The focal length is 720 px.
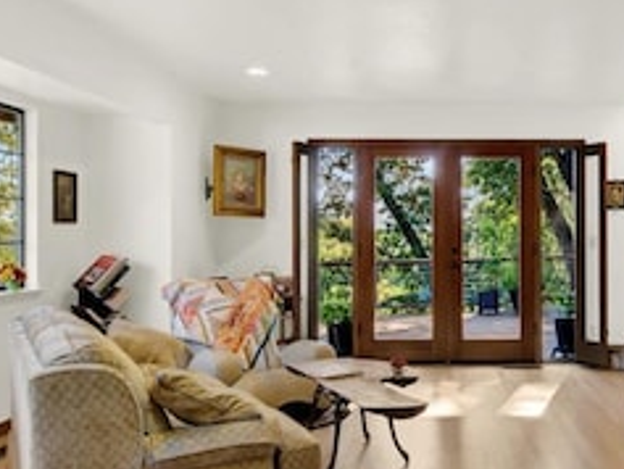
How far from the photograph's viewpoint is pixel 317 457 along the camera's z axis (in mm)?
2654

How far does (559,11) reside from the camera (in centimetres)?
358

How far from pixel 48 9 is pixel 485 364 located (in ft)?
14.5

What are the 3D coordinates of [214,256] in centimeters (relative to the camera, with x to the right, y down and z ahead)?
(-78, 20, 660)

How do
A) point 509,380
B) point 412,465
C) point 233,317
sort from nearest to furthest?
point 412,465
point 233,317
point 509,380

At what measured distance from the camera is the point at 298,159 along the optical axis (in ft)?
21.5

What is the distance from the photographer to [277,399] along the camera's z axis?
399cm

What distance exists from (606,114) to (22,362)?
5.17m

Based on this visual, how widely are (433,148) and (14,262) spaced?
3454 millimetres

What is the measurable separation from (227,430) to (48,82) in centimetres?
241

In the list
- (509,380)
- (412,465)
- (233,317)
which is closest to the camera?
(412,465)

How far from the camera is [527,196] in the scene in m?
6.29

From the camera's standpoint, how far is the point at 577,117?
6219mm

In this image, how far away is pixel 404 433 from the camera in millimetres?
4417

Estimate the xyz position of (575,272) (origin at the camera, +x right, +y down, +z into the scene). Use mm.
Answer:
(2453, 353, 6250)

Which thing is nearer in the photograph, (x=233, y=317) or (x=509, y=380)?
(x=233, y=317)

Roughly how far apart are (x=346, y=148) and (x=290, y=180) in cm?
58

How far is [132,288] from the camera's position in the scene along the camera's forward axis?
569 cm

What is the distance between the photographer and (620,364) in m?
5.98

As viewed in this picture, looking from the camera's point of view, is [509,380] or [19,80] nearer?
[19,80]

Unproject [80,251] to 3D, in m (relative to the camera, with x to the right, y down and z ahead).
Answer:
(-1.53, 0.12, 5.39)

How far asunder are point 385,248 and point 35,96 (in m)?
3.09
